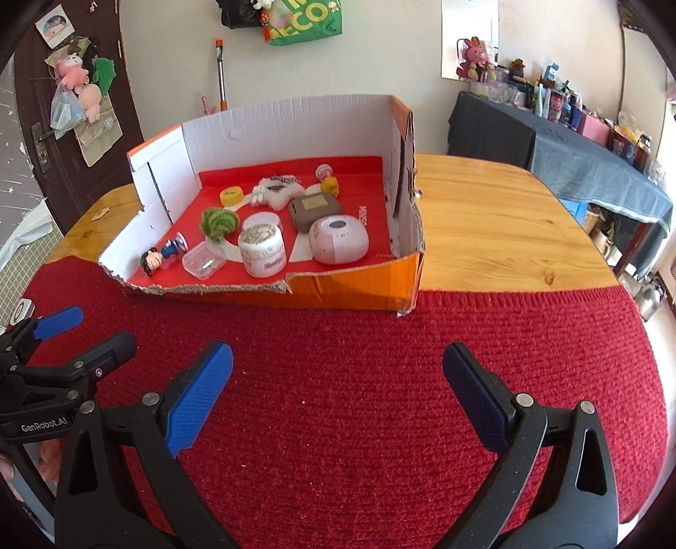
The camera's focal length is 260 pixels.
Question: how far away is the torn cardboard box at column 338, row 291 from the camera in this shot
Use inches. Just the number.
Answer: 5.7

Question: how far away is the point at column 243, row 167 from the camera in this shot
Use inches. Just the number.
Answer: 12.2

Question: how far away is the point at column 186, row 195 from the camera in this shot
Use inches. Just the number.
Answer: 12.0

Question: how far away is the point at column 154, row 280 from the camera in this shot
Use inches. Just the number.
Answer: 8.1

